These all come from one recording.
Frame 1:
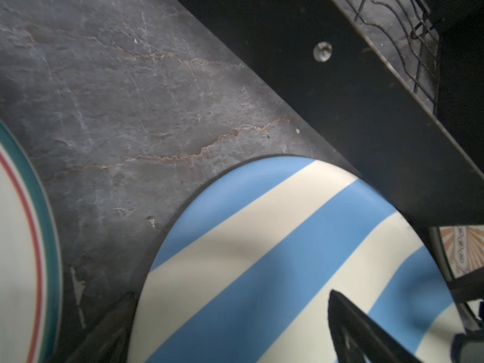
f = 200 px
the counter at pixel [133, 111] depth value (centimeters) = 11.2
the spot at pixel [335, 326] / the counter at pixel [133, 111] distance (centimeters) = 14.1
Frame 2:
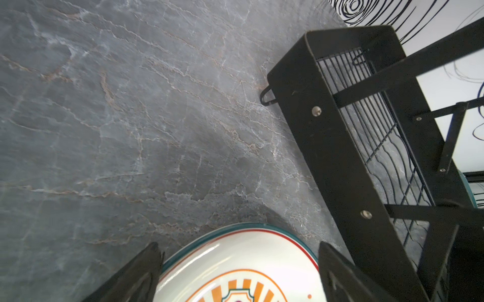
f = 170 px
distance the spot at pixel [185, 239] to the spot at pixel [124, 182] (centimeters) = 5.8
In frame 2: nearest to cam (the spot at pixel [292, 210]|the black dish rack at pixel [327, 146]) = black dish rack at pixel [327, 146]
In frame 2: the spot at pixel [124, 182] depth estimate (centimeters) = 11.6
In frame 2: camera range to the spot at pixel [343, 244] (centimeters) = 21.2
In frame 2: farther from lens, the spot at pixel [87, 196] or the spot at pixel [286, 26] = spot at pixel [286, 26]
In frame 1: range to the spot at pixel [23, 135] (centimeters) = 8.9
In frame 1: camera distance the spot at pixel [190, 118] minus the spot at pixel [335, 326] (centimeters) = 3.8
